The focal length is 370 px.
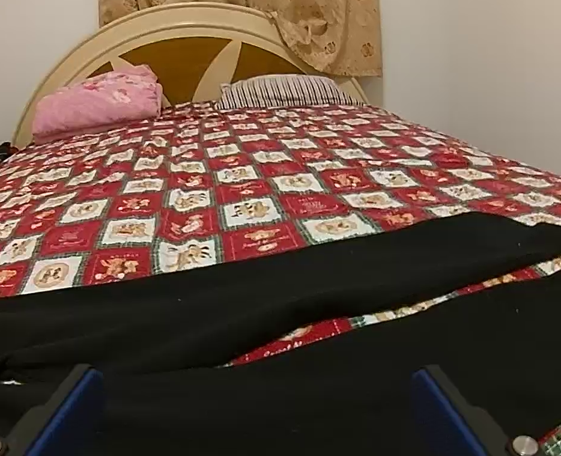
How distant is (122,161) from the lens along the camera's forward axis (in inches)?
33.47

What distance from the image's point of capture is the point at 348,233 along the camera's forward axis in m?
0.43

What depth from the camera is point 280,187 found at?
0.60m

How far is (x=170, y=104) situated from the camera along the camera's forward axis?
1737mm

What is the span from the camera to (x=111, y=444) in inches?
7.22

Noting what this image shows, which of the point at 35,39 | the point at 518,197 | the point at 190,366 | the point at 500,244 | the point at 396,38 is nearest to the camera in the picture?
the point at 190,366

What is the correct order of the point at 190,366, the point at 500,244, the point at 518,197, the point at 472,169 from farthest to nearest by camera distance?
the point at 472,169 > the point at 518,197 > the point at 500,244 > the point at 190,366

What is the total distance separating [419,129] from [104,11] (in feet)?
5.18

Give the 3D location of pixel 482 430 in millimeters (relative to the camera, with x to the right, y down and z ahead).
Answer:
(52, 49, 72)

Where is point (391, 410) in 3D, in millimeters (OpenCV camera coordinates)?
(68, 106, 193)

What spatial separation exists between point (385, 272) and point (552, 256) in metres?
0.19

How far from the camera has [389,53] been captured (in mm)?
1835

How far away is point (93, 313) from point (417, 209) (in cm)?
42.7

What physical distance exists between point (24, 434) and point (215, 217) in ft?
1.49

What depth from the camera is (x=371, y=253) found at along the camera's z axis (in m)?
0.35

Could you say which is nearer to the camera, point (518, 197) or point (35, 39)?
point (518, 197)

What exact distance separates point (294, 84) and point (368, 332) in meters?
1.48

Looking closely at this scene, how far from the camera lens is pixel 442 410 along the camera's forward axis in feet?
0.29

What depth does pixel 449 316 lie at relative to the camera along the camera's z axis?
248 mm

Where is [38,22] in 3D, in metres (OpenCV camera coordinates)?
(-1.239, -1.135, 1.416)

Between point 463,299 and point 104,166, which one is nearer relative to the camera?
point 463,299

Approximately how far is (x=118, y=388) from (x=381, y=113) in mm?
1343

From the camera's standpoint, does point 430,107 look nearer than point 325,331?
No
